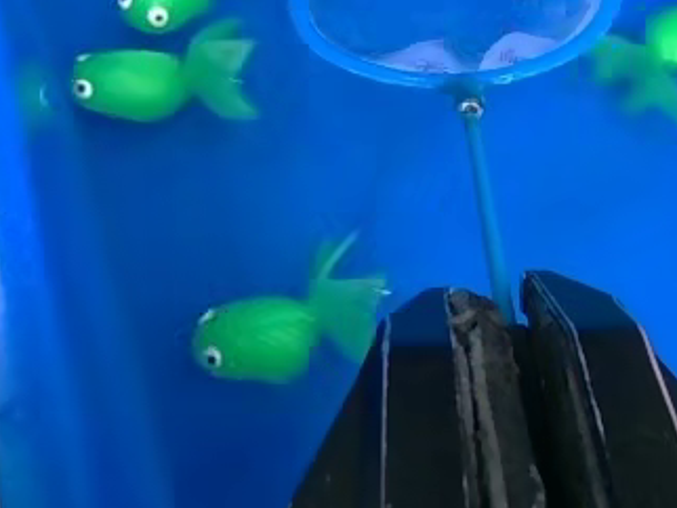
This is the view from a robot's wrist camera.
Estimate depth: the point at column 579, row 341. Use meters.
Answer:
0.070 m
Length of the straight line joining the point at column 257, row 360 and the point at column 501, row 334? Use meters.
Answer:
0.095 m
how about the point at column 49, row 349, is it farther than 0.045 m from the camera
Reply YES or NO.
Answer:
YES
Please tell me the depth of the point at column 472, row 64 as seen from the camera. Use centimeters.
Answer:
17.1 cm
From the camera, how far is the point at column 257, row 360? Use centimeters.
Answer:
16.7 cm
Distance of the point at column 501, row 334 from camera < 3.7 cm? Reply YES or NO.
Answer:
NO
